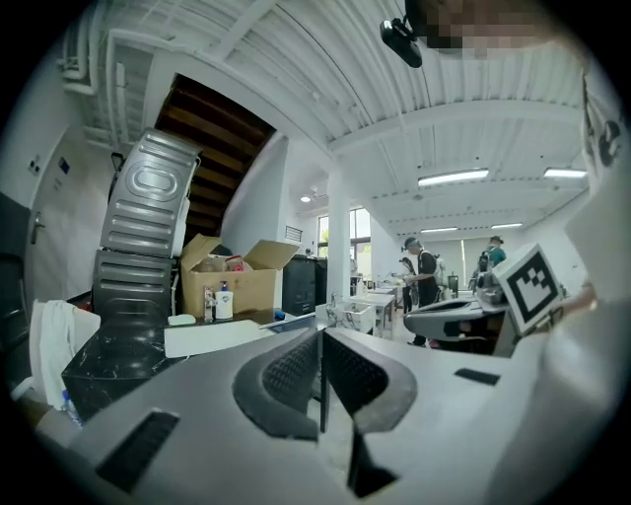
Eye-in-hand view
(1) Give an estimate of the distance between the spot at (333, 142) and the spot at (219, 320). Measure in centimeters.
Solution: 228.2 centimeters
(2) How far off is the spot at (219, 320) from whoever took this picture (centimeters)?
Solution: 65.0 centimeters
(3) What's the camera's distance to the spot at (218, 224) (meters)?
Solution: 2.229 meters
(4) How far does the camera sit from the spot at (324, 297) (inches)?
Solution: 82.2 inches
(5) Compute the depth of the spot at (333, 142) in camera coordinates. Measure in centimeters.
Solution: 175.4 centimeters
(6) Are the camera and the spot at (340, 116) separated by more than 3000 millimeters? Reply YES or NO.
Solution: NO
